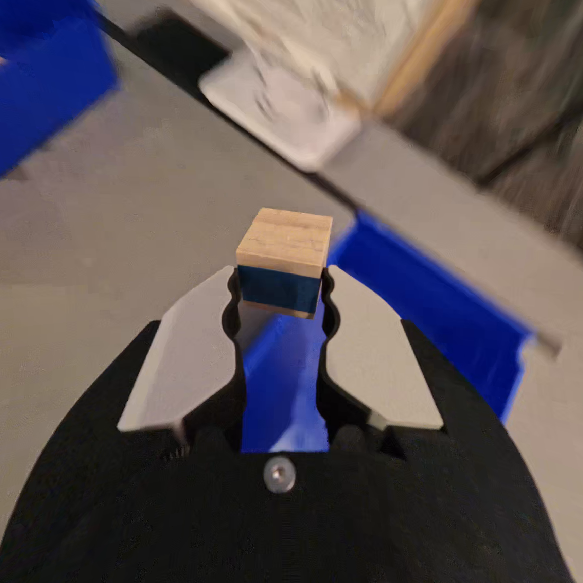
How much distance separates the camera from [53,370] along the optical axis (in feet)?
0.95

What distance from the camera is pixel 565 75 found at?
184.5 cm

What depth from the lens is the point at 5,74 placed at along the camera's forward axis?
10.65 inches

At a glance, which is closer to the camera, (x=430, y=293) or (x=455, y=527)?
(x=455, y=527)

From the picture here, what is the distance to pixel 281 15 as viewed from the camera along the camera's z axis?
264mm

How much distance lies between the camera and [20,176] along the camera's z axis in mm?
336

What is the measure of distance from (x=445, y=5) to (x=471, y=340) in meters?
0.32

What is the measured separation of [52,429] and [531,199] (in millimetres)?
1995

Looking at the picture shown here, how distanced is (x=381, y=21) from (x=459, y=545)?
1.114 ft

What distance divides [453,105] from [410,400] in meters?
2.08

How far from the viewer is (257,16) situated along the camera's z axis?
27.4cm

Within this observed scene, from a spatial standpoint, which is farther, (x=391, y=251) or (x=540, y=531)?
(x=391, y=251)

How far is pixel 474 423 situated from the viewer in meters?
0.07

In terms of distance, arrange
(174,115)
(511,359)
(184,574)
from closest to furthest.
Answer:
(184,574), (511,359), (174,115)

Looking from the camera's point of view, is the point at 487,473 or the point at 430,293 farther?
the point at 430,293

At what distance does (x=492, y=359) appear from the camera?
294 mm

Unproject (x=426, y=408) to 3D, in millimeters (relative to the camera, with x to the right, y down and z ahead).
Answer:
(32, 28, 68)

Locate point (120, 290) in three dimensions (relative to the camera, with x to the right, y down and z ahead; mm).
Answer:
(-205, -2, 320)

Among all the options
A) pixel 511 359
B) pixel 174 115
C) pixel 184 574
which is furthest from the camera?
pixel 174 115

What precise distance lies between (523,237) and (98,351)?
0.62 metres

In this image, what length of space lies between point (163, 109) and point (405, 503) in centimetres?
51.4

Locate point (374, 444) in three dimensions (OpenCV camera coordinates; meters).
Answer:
(0.020, 0.037, 0.067)

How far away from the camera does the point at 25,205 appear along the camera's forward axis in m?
0.33
